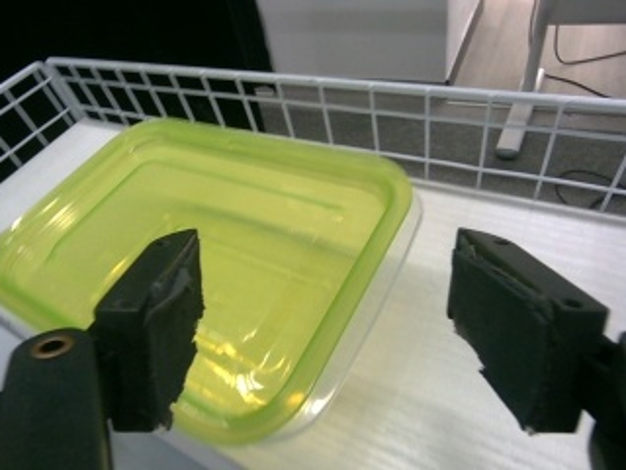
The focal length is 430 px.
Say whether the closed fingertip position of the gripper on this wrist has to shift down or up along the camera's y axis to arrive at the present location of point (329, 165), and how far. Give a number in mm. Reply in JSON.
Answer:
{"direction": "up", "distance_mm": 35}

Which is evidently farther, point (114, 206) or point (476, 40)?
point (476, 40)

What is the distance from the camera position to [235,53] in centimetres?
126.6

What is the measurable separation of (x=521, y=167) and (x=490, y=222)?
1408 mm

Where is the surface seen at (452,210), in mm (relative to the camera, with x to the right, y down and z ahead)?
(64, -11, 200)

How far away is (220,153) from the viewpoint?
19.0cm

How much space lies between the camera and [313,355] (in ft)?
0.364

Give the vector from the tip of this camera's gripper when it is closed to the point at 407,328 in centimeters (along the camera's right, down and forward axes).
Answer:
(3.3, 2.7, 5.2)

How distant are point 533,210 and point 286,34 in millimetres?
1770

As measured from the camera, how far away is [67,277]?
16.1 cm

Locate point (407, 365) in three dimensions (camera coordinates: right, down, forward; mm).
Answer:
(34, 47, 155)

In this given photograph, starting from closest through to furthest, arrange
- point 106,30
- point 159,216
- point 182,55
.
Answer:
point 159,216
point 106,30
point 182,55

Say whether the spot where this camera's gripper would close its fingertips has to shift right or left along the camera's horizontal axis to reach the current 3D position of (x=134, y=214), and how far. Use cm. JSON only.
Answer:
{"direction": "left", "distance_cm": 8.3}

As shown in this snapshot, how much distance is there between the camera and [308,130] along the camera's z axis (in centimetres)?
169.3

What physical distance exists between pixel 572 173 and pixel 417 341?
1464 mm

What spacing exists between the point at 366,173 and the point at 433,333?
0.065 m

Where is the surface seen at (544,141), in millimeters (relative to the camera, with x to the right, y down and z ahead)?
(789, -318, 1490)

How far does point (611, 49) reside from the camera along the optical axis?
1.687 m

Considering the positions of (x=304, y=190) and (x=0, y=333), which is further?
(x=0, y=333)

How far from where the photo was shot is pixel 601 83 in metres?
1.572

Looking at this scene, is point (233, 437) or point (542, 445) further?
point (542, 445)

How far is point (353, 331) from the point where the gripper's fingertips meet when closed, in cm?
2.2

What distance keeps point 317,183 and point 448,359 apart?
82mm

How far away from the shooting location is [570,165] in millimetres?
1399

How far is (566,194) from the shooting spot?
141.6 centimetres

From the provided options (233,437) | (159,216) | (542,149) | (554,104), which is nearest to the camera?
(233,437)

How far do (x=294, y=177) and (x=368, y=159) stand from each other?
0.032 metres
